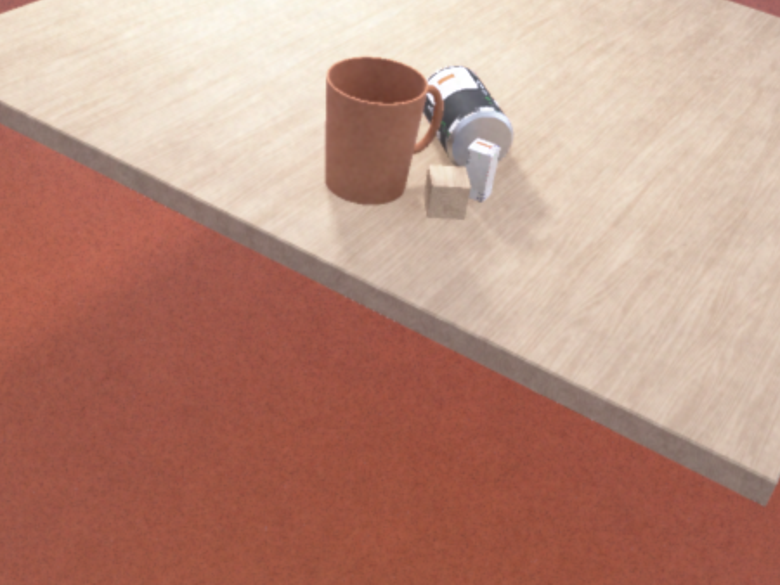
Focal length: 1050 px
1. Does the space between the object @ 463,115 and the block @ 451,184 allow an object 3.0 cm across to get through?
Yes
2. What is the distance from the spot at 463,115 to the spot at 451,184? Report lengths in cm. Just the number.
9.6
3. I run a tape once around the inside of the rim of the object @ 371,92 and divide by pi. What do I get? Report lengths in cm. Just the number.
9.5
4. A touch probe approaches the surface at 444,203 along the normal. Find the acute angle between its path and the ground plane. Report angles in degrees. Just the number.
0
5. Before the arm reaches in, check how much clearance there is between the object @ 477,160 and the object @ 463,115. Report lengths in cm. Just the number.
2.2
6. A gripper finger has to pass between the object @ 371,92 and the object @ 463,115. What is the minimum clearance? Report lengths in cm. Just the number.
0.9
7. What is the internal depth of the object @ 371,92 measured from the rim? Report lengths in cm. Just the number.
11.6
